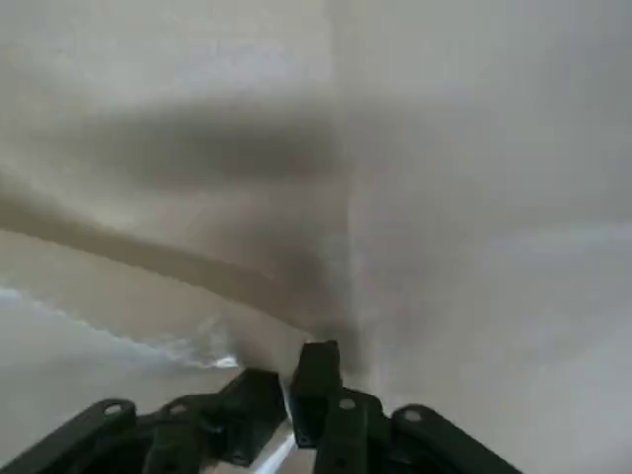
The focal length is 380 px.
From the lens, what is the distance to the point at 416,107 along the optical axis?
153 millimetres

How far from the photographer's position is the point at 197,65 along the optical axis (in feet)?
0.444

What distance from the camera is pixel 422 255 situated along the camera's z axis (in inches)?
6.84

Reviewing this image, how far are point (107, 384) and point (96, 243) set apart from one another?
0.067 m

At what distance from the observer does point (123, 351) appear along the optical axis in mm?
165

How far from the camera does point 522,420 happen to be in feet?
0.709

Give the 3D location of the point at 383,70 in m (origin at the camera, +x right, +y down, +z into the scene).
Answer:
(0.025, -0.066, 0.147)

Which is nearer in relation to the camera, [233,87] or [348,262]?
[233,87]

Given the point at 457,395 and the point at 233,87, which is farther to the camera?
the point at 457,395

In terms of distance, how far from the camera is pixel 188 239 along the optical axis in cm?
15.3

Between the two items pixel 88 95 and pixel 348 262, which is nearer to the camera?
pixel 88 95

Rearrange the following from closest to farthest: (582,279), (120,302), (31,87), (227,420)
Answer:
(227,420)
(31,87)
(120,302)
(582,279)

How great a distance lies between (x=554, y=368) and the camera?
8.23 inches

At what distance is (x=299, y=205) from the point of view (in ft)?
0.515

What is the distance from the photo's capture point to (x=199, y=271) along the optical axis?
15.8 cm

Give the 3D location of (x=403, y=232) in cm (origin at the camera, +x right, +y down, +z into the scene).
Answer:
(3.7, -0.4, 16.9)

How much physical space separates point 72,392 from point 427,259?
16.9 centimetres

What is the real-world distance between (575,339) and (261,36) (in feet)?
0.708

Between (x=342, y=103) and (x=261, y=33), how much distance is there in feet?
0.126

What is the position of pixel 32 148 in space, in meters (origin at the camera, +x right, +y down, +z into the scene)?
(-0.101, -0.033, 0.134)

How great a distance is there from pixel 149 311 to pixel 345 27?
135mm

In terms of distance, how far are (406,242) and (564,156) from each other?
82 millimetres

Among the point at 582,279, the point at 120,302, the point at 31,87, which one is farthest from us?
the point at 582,279
